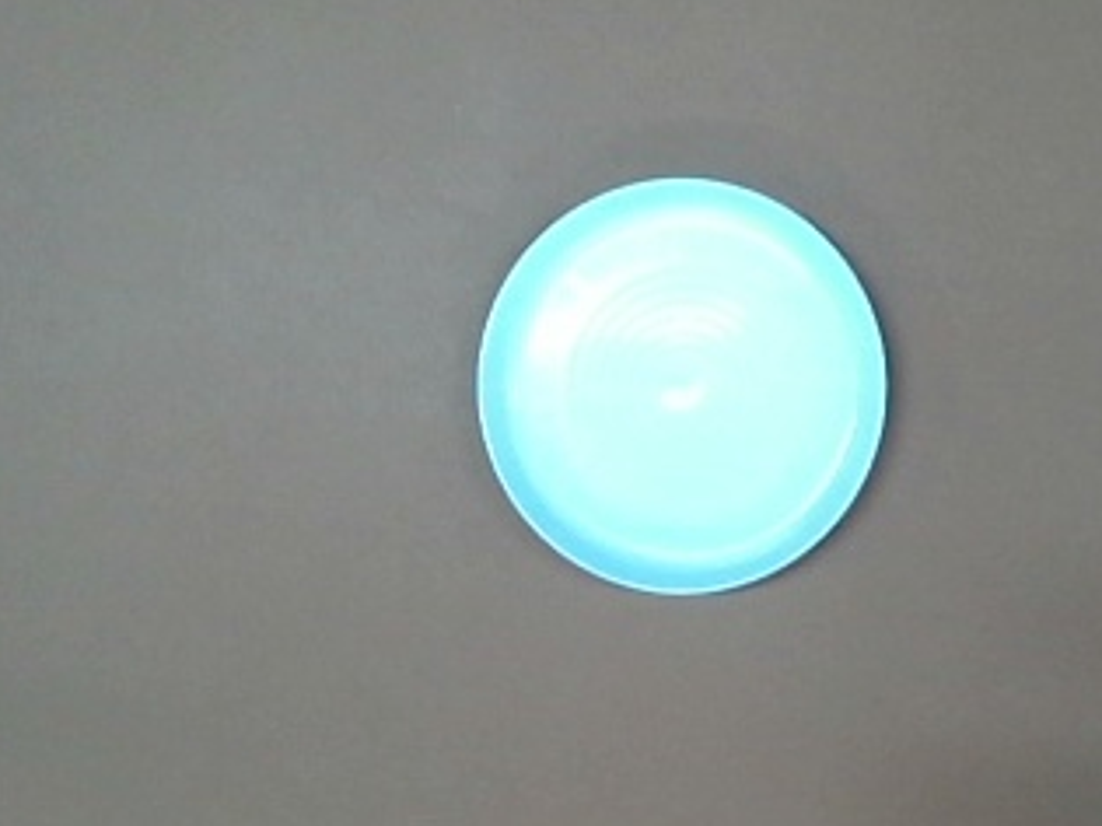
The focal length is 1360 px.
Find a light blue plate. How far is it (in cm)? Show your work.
Position in the image: (680, 351)
Edges: (682, 180), (682, 593)
Apparent size = 593 - 180 = 413 px
True size ≈ 18.5 cm
Distance from the camera = focal length · true size / apparent size = 1360 · 18.5 / 413 = 60.9 cm
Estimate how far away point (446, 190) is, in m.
0.63
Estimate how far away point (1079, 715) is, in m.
0.63
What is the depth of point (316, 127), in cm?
62.7
